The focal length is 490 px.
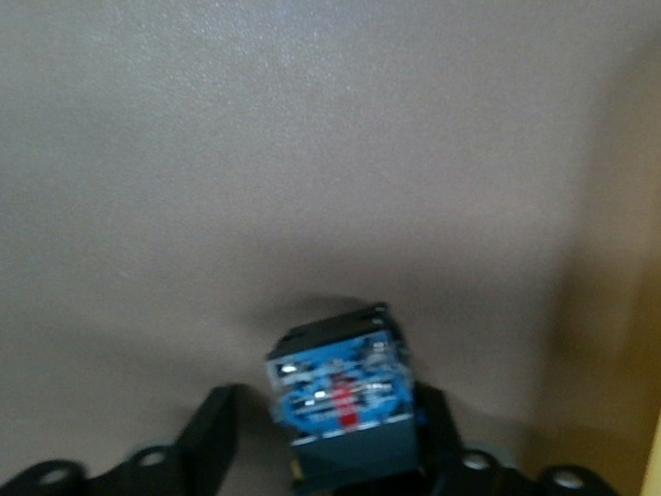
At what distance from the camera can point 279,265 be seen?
6.05 inches

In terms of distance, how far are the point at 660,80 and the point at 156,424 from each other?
0.19m

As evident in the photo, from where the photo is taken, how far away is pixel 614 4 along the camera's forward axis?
0.13 meters

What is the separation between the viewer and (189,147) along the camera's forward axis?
15.2cm

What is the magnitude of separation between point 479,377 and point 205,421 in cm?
8.2

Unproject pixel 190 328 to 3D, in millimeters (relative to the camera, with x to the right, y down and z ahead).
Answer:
(-44, 25, 160)

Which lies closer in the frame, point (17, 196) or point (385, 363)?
point (385, 363)

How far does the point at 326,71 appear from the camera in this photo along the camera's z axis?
0.14 m

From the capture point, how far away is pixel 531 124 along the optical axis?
0.456 ft

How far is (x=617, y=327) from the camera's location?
0.14m

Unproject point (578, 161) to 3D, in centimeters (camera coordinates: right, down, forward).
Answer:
(7.2, -2.5, 13.8)

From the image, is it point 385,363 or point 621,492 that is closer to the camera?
point 385,363

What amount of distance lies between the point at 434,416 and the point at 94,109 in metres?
0.14

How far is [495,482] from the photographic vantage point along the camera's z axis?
0.345ft

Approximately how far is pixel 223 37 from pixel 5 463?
0.519 ft

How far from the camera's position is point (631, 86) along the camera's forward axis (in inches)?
5.24

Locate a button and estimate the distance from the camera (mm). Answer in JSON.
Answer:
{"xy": [339, 404], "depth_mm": 128}
